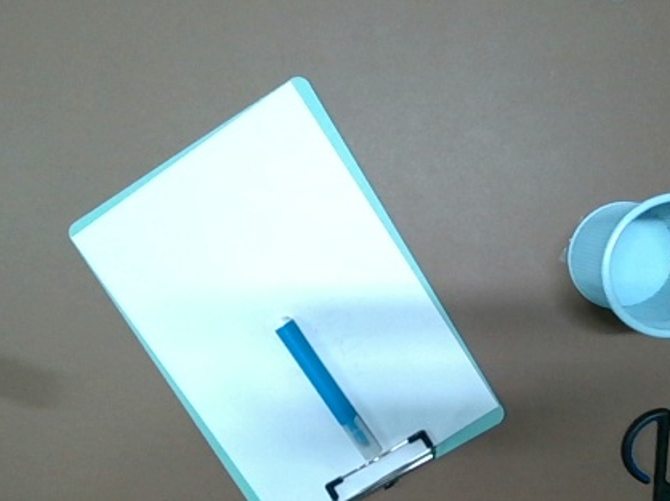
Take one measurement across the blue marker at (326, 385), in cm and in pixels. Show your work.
True span ≈ 13.0 cm
Edge pixels: (284, 326), (376, 457)
Span in the image = √((376 - 284)² + (457 - 326)²) = 160 px
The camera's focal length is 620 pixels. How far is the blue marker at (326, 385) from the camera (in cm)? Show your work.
Depth = focal length × true span / span in the image = 620 × 13.0 / 160 = 50.4 cm
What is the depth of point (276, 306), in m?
0.490
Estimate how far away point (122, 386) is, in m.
0.507
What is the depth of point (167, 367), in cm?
50.2
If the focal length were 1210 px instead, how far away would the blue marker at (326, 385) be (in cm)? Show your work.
Depth = focal length × true span / span in the image = 1210 × 13.0 / 160 = 98.3 cm
